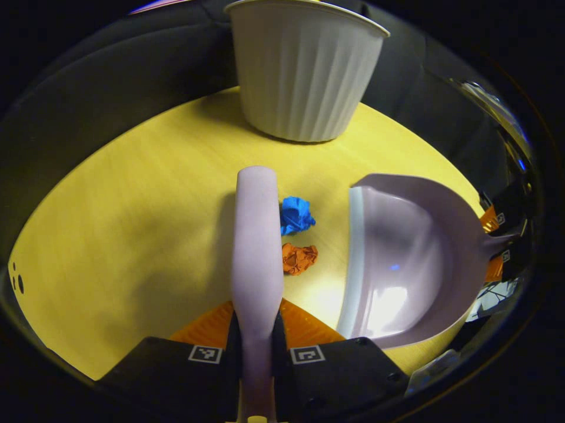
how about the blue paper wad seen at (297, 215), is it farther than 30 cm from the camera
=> no
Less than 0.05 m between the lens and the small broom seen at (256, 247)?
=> no
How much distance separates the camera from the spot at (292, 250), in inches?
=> about 6.8 in
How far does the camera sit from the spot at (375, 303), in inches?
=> about 6.4 in
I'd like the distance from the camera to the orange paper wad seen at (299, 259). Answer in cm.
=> about 16.9 cm
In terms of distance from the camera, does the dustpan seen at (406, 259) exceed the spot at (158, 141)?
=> no
